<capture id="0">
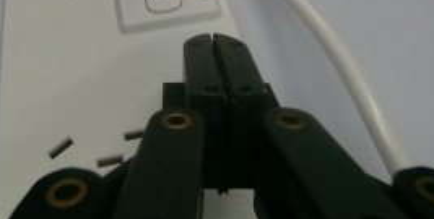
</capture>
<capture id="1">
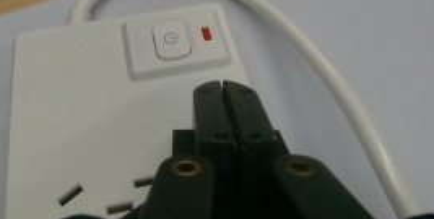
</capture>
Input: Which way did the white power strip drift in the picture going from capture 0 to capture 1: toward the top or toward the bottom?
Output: Toward the bottom
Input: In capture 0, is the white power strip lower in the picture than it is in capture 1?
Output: No
